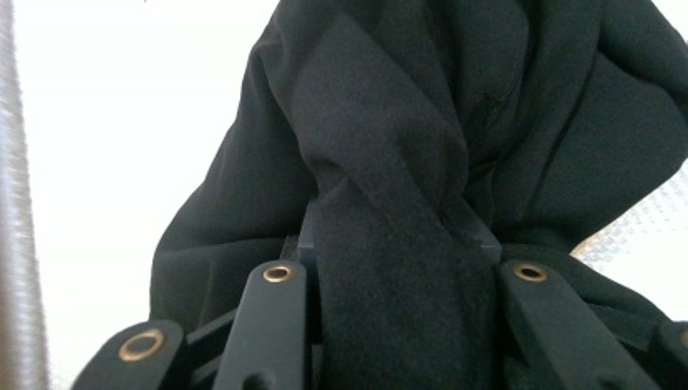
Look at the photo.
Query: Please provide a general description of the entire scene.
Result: A bunched, folded piece of black fabric fills most of the view, with the dark jointed parts of a gripper, fitted with brass-coloured rings, on either side of its lower part. The background is bright and mostly white, with a pale textured surface visible at the right and a greyish textured strip along the left edge.
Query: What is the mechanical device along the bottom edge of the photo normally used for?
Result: It is normally used for grasping and holding objects.
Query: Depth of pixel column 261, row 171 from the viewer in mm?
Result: 117 millimeters
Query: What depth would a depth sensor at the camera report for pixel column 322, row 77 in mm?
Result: 90 millimeters
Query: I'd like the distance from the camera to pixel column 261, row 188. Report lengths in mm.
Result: 118 millimeters
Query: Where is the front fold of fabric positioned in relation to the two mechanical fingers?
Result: The front fold of fabric is between the two mechanical fingers.
